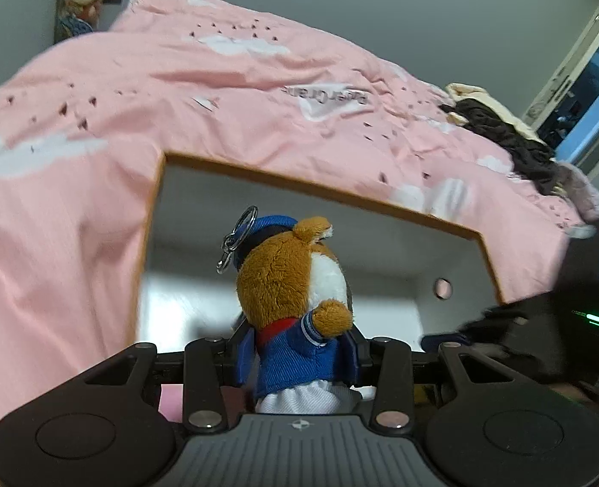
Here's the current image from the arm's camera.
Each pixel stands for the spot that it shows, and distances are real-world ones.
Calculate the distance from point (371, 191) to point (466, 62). 165.1 cm or so.
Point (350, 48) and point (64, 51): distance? It comes to 55.5 cm.
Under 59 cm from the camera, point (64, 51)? Yes
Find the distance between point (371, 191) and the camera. It's about 33.5 cm away.
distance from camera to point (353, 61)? Roughly 56.7 cm from the viewpoint.
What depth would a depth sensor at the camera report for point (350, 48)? Roughly 59.2 cm.
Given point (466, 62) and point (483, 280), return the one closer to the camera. Point (483, 280) is nearer.
